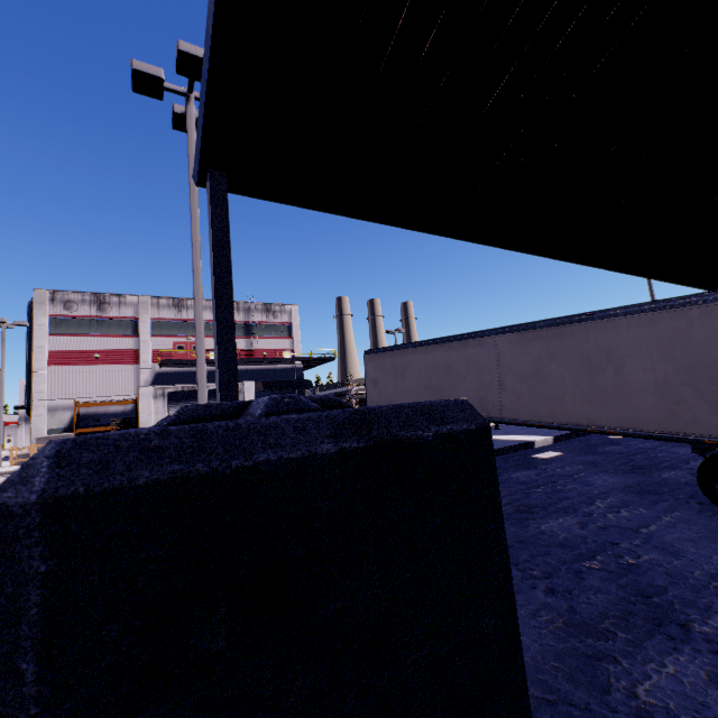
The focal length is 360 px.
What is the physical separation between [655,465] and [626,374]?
425 centimetres

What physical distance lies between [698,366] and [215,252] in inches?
345

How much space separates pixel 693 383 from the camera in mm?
6852

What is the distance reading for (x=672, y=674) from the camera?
3.22 metres

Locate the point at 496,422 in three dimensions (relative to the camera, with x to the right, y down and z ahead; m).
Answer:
(4.11, 1.90, 10.73)

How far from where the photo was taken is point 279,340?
43.1m

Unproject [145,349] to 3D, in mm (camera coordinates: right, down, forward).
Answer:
(-21282, -950, 35750)

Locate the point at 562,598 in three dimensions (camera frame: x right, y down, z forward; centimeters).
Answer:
(250, 294, 440)

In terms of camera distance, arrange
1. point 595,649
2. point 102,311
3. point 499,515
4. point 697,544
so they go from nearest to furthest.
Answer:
point 499,515 → point 595,649 → point 697,544 → point 102,311

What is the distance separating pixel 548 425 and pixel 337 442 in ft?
33.1

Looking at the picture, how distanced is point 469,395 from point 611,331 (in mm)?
4537

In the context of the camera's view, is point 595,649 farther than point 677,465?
No

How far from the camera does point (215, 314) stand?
4941 millimetres

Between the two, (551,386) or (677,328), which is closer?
(677,328)

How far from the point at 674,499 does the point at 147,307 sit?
135 ft

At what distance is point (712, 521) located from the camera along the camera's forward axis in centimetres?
628

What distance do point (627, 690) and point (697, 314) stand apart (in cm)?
663

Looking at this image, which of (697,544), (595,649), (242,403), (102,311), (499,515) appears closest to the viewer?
(499,515)

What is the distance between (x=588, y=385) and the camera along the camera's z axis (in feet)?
27.9

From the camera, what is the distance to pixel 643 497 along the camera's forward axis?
25.0 feet

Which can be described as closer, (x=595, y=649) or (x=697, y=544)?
(x=595, y=649)

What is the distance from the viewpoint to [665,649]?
3520 millimetres

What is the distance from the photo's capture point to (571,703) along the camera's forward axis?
3.00 m
